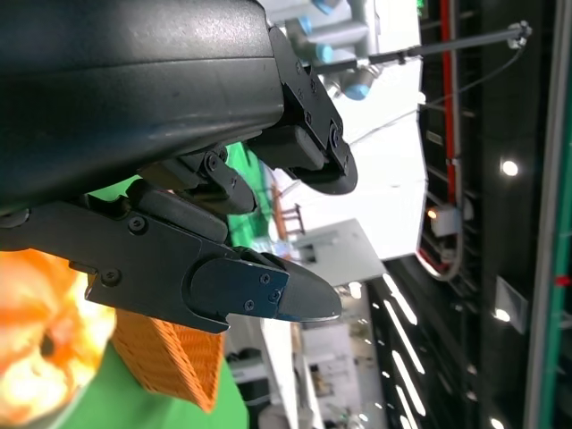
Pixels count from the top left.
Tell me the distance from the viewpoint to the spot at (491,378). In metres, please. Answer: 4.570
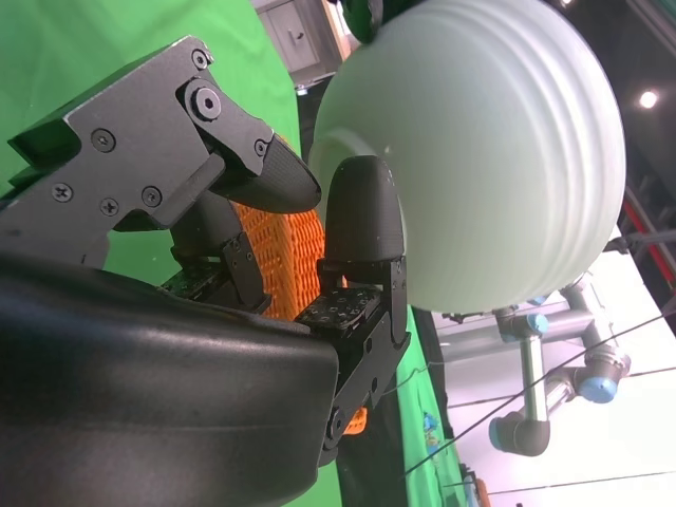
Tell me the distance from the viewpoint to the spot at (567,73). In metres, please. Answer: 0.174
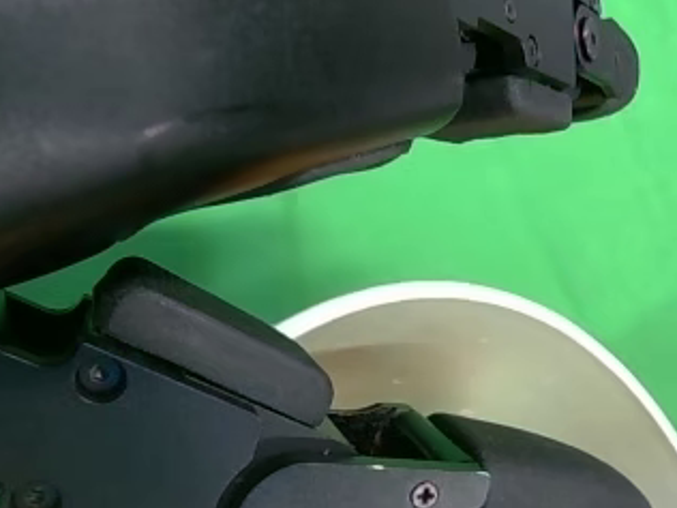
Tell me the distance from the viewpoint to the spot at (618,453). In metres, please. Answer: 0.219
